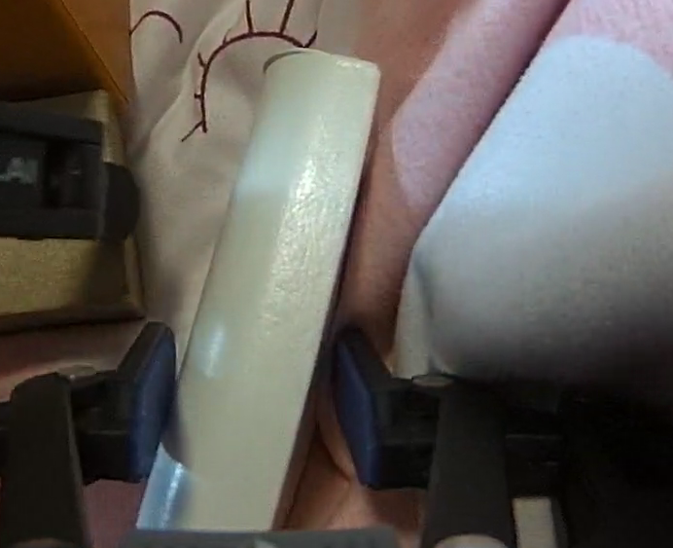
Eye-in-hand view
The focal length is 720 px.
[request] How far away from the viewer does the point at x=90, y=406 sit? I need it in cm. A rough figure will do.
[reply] Estimated at 10 cm.
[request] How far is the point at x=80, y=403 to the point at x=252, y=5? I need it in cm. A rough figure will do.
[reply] Looks like 15 cm.
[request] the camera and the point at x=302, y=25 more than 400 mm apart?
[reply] no
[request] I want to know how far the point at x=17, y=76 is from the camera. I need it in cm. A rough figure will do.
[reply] Estimated at 19 cm.
